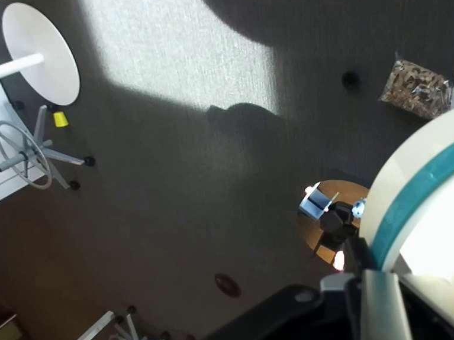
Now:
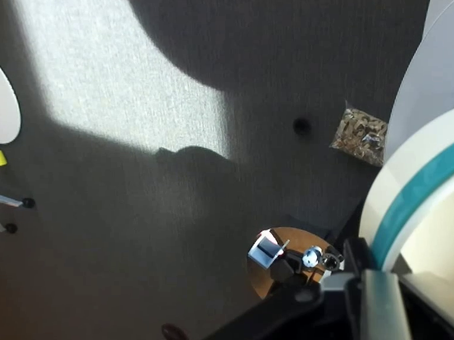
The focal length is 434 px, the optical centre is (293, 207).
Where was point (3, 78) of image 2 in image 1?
[62, 41]
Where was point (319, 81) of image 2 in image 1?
[369, 33]
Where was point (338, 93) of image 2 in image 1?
[388, 44]
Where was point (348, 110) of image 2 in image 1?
[398, 62]
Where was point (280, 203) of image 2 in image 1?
[328, 157]
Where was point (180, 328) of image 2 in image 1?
[232, 278]
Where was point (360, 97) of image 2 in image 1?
[410, 48]
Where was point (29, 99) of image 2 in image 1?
[86, 61]
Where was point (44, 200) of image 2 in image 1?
[104, 159]
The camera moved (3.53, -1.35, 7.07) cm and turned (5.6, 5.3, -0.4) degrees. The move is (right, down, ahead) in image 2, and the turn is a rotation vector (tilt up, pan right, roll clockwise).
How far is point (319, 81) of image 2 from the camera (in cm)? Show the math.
In image 1: (369, 33)
Lens distortion: small
With the camera's turn undone = (369, 33) rotated by (-5.6, -5.3, 0.4) degrees = (327, 83)
Parallax in x = 327 - 319 = 8 px, too small to triangulate
Estimated depth ~ 162.5 cm
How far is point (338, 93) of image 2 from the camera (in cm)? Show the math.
In image 1: (388, 44)
Lens distortion: small
With the camera's turn undone = (388, 44) rotated by (-5.6, -5.3, 0.4) degrees = (345, 93)
Parallax in x = 345 - 338 = 7 px, too small to triangulate
Estimated depth ~ 161.5 cm
